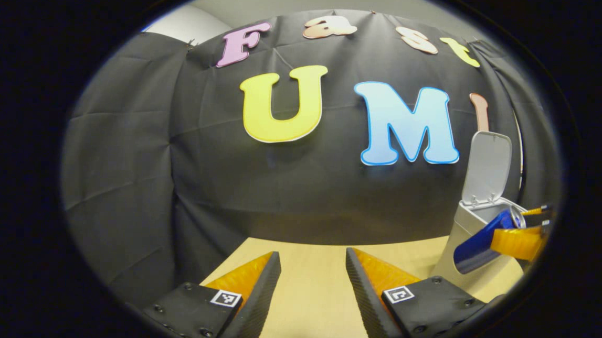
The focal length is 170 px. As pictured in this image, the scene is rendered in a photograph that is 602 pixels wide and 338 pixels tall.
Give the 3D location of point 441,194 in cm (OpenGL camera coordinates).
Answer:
(52.7, -9.8, -46.1)

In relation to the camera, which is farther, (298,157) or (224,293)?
(298,157)

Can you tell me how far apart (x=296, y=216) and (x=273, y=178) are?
0.18 metres

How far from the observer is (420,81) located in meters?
0.41

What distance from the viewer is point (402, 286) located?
0.198 feet

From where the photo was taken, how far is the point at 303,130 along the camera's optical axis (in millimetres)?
543

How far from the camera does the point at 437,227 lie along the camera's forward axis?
1.560 feet

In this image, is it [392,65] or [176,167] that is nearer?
[392,65]

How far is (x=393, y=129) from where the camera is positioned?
18.55 inches

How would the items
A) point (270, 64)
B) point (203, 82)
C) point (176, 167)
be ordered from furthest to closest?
point (176, 167), point (203, 82), point (270, 64)

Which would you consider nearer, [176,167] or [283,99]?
[283,99]

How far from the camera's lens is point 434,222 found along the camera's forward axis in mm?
477

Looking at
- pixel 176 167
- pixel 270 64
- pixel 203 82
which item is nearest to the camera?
pixel 270 64

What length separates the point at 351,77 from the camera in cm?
48.4

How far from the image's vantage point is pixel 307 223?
0.60 m

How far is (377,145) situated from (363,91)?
0.21 meters

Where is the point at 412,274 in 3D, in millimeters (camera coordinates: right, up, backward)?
(366, -391, -354)

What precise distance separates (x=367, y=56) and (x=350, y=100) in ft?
0.79

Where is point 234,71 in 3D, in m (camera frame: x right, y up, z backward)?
(-0.299, 0.497, -0.588)

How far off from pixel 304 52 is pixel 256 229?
0.85 m

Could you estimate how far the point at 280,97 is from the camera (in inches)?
21.90

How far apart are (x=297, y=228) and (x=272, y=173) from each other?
26.1 centimetres

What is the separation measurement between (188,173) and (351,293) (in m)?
0.89
